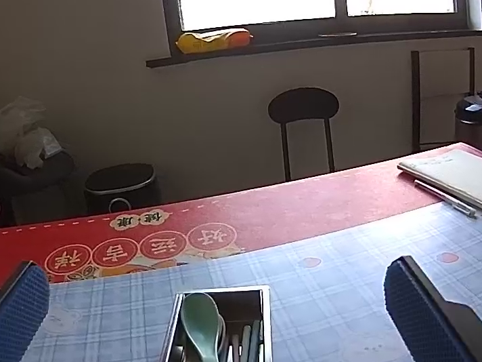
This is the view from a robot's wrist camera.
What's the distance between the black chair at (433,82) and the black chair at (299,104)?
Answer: My estimate is 669mm.
